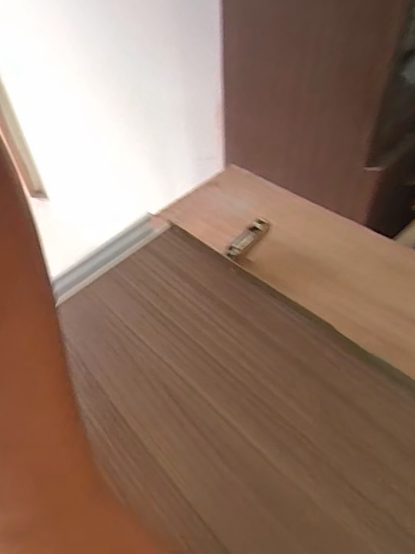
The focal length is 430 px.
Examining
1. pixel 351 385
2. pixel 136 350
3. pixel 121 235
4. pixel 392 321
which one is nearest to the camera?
pixel 351 385

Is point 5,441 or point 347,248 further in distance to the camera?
point 347,248

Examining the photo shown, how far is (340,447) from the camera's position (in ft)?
0.918

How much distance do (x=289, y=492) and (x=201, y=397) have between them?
3.36 inches

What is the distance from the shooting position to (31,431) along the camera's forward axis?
210 millimetres

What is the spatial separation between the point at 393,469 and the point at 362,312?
146 mm

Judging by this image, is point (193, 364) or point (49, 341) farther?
point (193, 364)

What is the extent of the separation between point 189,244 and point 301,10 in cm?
26.2

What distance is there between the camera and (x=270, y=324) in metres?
0.344

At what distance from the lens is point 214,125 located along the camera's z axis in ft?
2.335

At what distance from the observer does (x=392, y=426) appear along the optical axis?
11.26 inches

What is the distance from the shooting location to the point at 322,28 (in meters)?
0.462

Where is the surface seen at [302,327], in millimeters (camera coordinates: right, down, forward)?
(75, 40, 338)

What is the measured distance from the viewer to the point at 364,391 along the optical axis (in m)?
0.303

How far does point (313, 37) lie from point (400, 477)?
0.450 m

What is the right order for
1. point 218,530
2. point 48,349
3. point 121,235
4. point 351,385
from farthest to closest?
point 121,235 > point 351,385 > point 218,530 > point 48,349

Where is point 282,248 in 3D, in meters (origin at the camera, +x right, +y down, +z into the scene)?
(0.079, -0.029, 0.446)

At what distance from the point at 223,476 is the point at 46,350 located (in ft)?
0.457

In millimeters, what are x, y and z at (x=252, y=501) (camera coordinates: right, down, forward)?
(28, 138, 262)

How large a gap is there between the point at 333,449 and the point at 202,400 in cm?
9.4

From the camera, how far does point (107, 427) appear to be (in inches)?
11.90

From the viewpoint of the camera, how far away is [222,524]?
0.838 ft

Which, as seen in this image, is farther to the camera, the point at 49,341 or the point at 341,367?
the point at 341,367
